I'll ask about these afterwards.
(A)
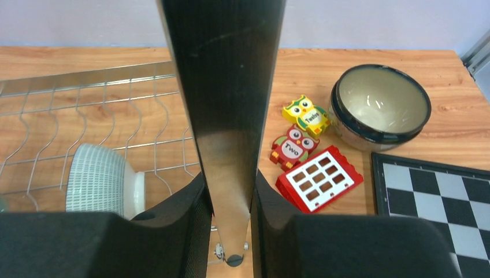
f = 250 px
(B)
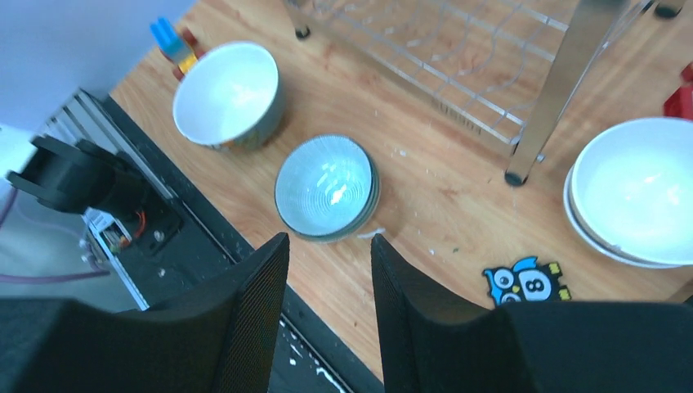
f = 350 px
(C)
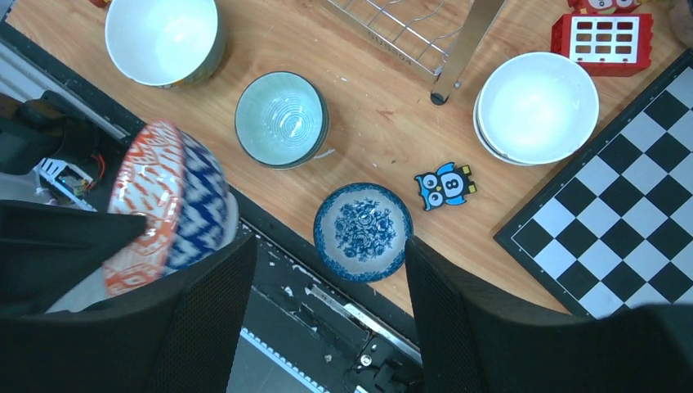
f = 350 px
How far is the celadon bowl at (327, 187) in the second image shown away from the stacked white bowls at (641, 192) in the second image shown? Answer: The segment joining the celadon bowl at (327, 187) in the second image shown and the stacked white bowls at (641, 192) in the second image shown has a length of 0.294 m.
